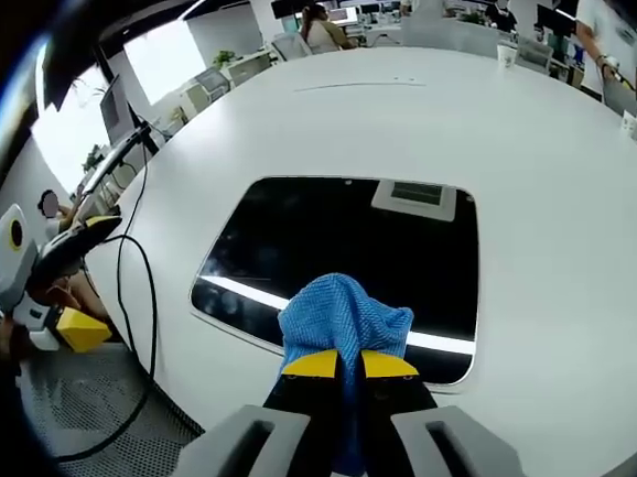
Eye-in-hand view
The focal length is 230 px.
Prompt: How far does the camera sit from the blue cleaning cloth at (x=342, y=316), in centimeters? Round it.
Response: 11 centimeters.

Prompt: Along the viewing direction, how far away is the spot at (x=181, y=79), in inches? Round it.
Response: 119 inches.

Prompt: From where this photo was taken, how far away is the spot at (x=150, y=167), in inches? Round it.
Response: 21 inches.

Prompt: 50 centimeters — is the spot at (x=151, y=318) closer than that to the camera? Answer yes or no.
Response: Yes.

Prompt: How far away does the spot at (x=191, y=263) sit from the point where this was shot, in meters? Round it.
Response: 0.22 meters.

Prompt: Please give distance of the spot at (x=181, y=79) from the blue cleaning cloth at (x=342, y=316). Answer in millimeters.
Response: 4969 millimeters.

